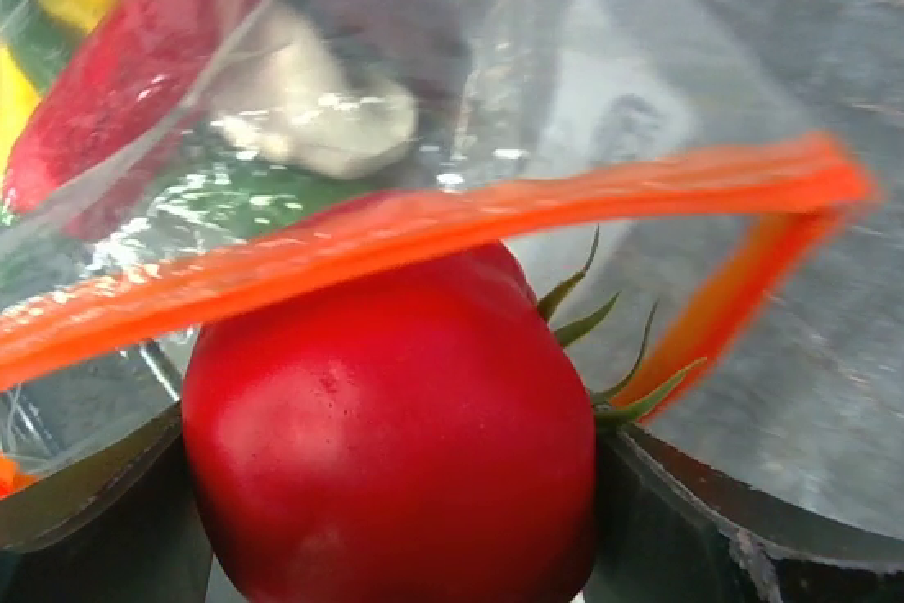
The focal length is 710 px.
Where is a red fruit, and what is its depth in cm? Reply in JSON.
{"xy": [388, 417], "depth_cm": 10.1}
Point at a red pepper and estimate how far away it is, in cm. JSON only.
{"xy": [143, 56], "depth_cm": 19.1}
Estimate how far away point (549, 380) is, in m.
0.109
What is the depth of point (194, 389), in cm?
11.4
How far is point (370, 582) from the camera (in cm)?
10.3
